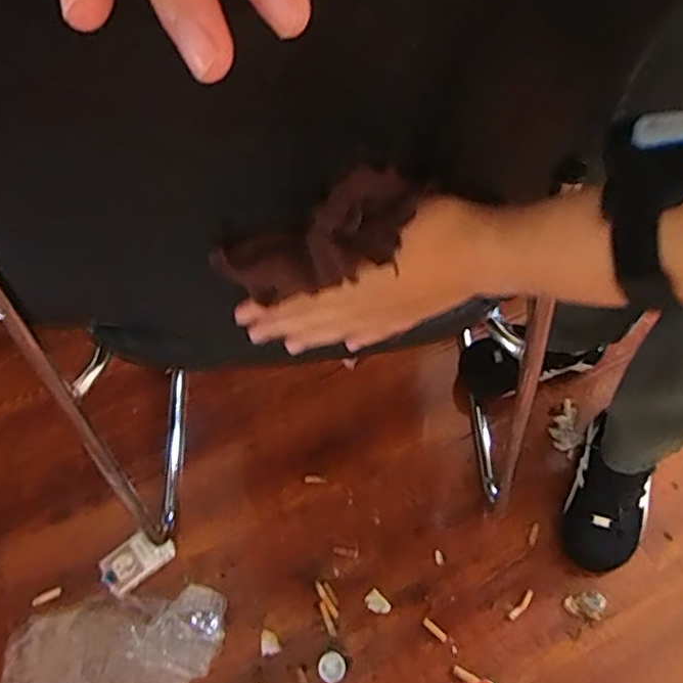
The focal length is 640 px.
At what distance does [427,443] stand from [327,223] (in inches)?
25.95

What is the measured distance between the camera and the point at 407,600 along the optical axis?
0.826 meters

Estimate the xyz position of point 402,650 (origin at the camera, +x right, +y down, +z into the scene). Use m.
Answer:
(0.076, 0.386, 0.795)

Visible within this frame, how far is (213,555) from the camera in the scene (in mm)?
869

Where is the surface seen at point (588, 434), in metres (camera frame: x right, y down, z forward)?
(0.341, 0.128, 0.882)

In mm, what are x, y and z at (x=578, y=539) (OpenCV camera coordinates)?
(297, 249, 801)

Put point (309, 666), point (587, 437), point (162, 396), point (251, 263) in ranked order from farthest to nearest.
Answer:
point (162, 396)
point (587, 437)
point (309, 666)
point (251, 263)

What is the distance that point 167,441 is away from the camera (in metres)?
0.962

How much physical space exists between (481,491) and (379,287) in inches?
24.29

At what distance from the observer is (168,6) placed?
153 mm

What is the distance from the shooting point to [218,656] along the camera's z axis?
801mm

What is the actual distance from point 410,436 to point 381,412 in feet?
0.189

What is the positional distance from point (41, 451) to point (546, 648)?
0.758m

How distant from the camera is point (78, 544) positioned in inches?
35.03

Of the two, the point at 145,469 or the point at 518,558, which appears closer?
the point at 518,558

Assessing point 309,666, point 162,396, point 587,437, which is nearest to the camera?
point 309,666

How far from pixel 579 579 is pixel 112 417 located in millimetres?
680

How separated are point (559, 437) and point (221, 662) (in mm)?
540

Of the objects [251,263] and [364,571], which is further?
[364,571]

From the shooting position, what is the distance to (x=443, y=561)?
0.845m

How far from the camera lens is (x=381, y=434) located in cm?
96.1

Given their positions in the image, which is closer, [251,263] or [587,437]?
[251,263]

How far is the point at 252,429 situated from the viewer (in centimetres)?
96.3
